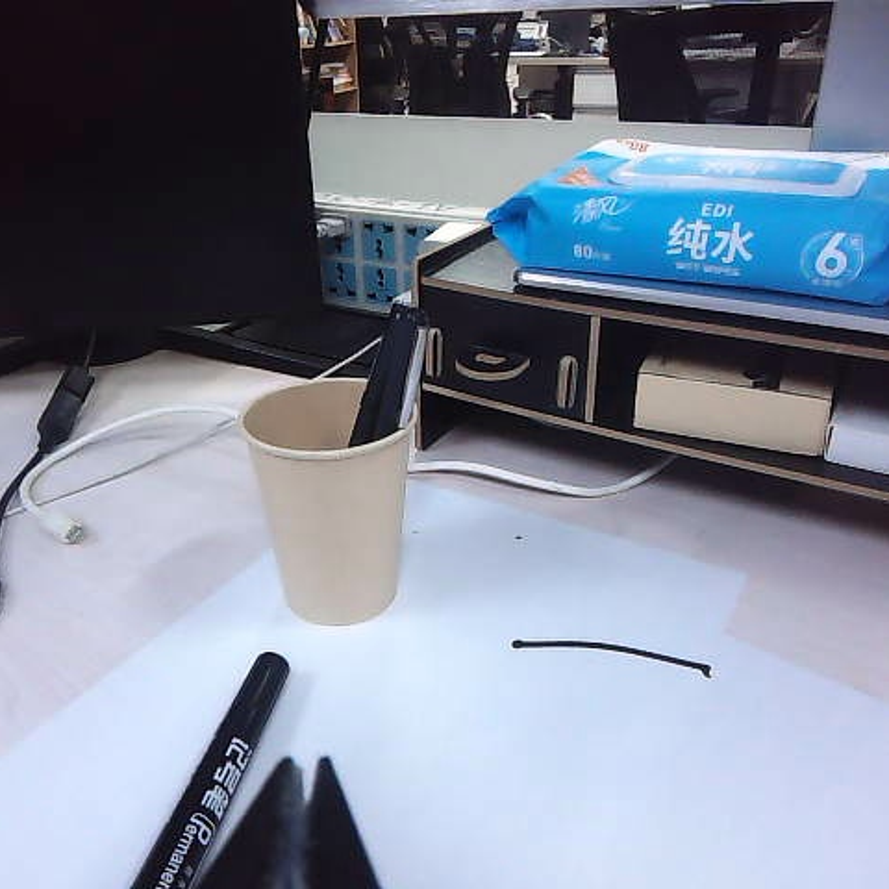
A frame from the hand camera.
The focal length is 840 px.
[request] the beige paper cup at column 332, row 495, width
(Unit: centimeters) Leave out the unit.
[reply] 6.0
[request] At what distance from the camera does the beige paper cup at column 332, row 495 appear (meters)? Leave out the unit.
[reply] 0.337
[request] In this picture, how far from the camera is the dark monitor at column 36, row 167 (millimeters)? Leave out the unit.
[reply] 536
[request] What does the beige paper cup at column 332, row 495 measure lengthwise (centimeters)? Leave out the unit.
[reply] 10.9
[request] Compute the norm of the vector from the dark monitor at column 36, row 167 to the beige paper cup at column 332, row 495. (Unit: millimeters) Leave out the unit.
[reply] 344
